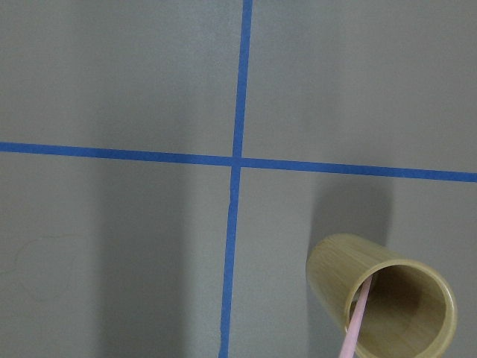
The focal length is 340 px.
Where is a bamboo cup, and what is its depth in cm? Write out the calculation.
Pixel: (410, 321)
Edges: (306, 274), (452, 336)
Size in the image = √((452 - 306)² + (336 - 274)²) = 159 px
Physical size ≈ 13.8 cm
Distance = focal length · physical size / size in the image = 340 · 13.8 / 159 = 29.5 cm
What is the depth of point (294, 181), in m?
0.369
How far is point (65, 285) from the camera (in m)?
0.366
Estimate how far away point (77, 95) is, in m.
0.364
